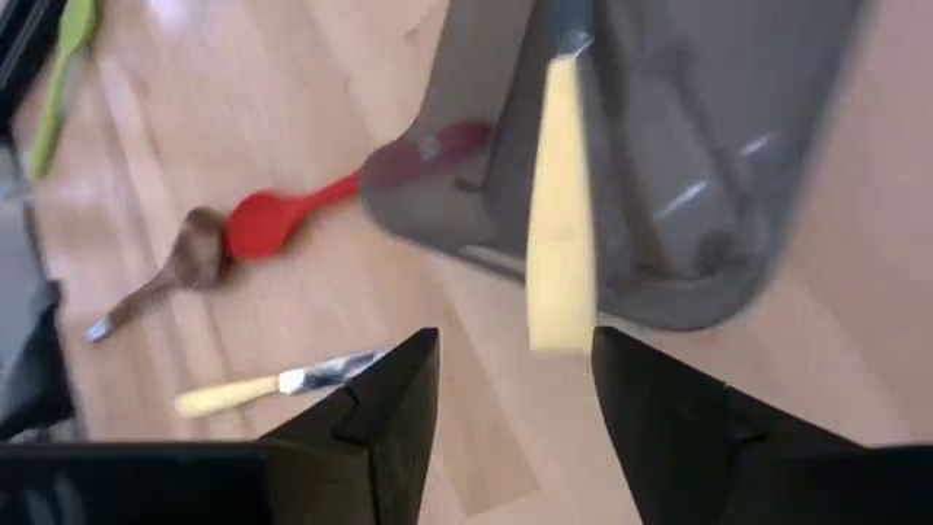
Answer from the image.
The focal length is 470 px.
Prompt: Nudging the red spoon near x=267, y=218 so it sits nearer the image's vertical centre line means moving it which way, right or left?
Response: right

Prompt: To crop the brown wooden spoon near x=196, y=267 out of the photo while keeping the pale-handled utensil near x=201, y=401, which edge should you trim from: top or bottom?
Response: top

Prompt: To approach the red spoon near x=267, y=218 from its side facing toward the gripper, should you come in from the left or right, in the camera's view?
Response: right

